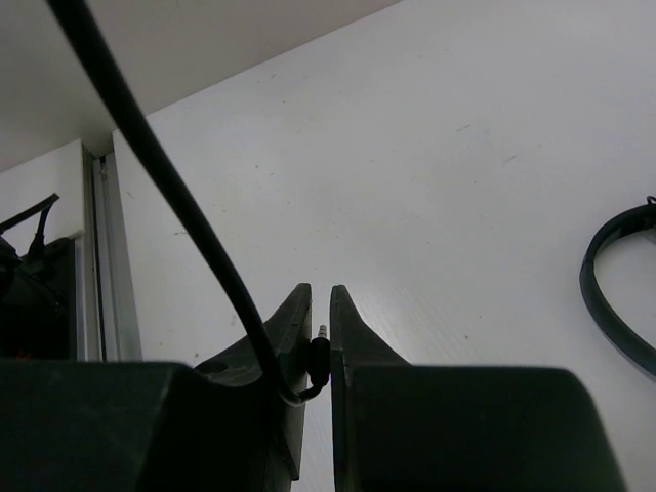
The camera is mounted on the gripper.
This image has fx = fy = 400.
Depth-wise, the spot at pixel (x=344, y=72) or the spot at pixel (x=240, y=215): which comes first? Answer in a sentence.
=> In the depth comparison of the spot at pixel (x=344, y=72) and the spot at pixel (x=240, y=215), the closer one is the spot at pixel (x=240, y=215).
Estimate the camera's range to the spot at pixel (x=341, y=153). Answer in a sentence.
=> The camera sees the spot at pixel (x=341, y=153) at a depth of 0.436 m.
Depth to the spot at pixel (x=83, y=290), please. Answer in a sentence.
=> The distance from the camera to the spot at pixel (x=83, y=290) is 0.396 m.
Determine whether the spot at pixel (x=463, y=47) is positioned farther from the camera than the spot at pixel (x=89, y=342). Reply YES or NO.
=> YES.
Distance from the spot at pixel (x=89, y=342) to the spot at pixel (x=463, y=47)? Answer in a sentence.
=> distance from the spot at pixel (x=463, y=47) to the spot at pixel (x=89, y=342) is roughly 0.531 m
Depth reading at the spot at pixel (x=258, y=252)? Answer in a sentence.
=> The spot at pixel (x=258, y=252) is at a depth of 0.380 m.
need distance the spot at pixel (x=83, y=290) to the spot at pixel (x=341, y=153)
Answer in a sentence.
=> distance from the spot at pixel (x=83, y=290) to the spot at pixel (x=341, y=153) is roughly 0.298 m
